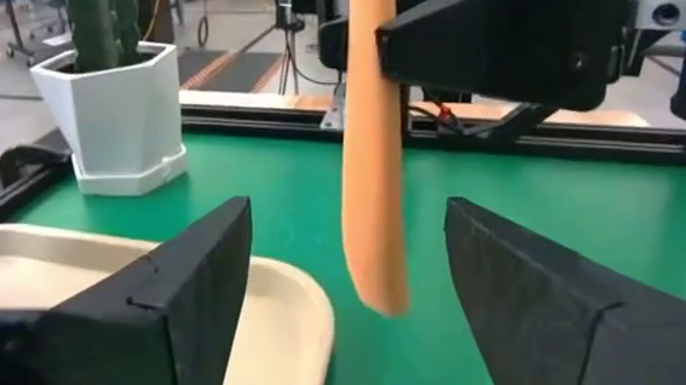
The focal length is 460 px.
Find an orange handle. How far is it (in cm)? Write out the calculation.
Pixel: (370, 200)
Opposite edges: (344, 134), (400, 132)
Span in pixels = sqrt((400 - 344)**2 + (134 - 132)**2) = 56 px
Actual span ~ 1.6 cm
Depth = focal length * actual span / span in pixels = 460 * 1.6 / 56 = 13.1 cm
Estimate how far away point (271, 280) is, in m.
0.355
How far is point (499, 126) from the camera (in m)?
0.598
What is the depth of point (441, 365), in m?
0.302
